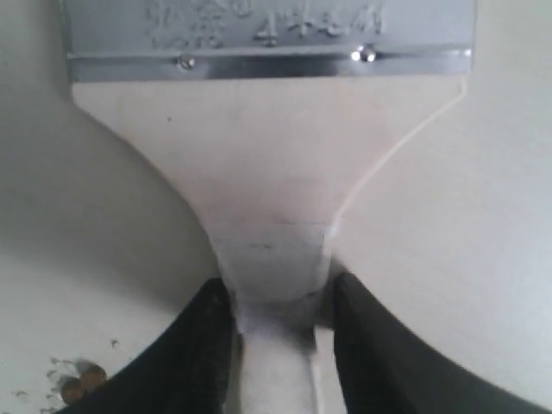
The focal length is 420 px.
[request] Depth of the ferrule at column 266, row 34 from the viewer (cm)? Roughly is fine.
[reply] 10 cm
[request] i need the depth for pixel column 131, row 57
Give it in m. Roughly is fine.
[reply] 0.10 m
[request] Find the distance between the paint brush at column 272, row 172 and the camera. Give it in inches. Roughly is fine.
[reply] 4 in
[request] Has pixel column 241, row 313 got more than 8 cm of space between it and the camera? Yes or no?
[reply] yes
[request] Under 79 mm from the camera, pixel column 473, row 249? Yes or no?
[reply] no
